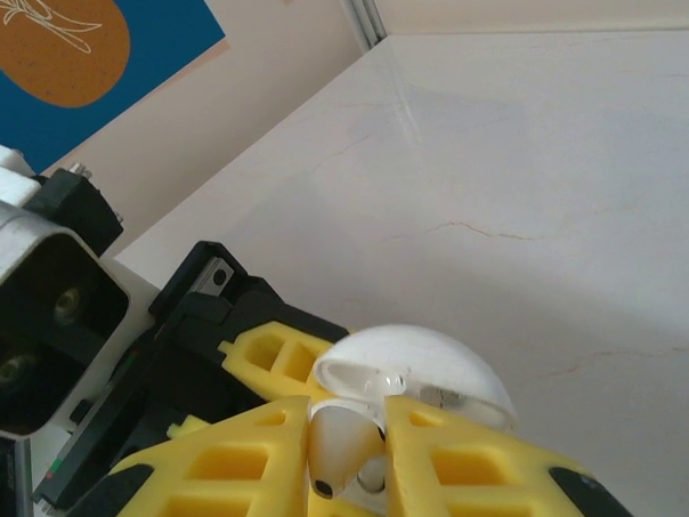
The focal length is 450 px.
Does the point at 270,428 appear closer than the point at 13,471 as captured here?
Yes

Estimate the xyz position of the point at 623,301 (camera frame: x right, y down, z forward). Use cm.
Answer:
(16.9, 2.6, 27.0)

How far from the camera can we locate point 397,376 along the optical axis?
98mm

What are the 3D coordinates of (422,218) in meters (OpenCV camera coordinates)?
(0.069, -0.035, 0.398)

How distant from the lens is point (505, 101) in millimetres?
466

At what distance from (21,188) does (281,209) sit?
0.402 metres

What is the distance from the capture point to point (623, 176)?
1.093 ft

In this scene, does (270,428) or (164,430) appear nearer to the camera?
(270,428)

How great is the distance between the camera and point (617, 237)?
0.300 m

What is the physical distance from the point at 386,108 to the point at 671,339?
0.417 metres

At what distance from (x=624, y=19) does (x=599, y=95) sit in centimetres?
13.7

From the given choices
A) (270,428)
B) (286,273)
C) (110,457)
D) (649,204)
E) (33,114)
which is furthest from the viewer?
(33,114)

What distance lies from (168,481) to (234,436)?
0.014 m

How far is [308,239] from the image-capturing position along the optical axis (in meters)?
0.450

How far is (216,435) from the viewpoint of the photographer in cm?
7.3

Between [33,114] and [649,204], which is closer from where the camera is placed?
[649,204]

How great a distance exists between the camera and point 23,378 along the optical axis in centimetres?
10.2

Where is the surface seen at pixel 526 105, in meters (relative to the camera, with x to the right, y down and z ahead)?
(0.181, -0.153, 0.444)

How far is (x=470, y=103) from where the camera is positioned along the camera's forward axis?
1.615 ft

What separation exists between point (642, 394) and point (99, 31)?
0.687 m

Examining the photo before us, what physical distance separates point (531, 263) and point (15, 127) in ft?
2.034

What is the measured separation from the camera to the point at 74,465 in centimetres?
12.5

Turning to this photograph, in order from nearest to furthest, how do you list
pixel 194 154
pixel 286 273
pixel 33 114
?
pixel 286 273
pixel 33 114
pixel 194 154
